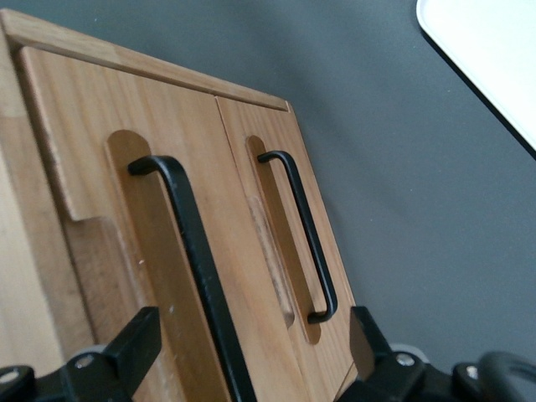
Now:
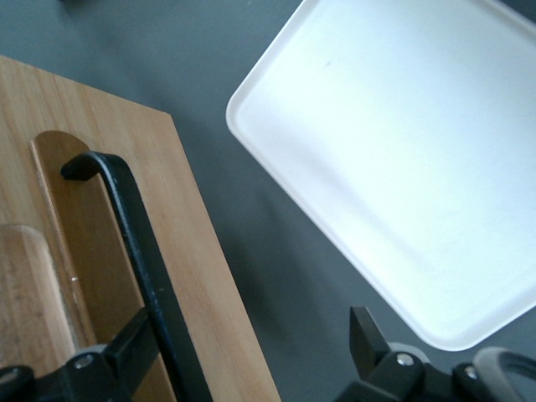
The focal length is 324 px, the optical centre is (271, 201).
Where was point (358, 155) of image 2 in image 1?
out of view
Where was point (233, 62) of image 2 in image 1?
out of view
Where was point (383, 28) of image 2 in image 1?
out of view
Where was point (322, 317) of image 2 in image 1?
[507, 256]
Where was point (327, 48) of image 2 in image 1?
out of view
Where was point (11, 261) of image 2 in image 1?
moved
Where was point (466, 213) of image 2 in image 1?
out of view
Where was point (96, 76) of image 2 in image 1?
out of view
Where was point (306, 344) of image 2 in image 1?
[479, 283]
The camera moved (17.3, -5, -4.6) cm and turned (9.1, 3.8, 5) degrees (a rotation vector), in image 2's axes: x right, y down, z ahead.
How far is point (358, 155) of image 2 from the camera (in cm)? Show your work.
In image 1: out of view, so can't triangulate
Depth by eye ≈ 35.7 cm
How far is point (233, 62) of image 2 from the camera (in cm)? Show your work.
In image 1: out of view, so can't triangulate
Depth by eye ≈ 41.8 cm
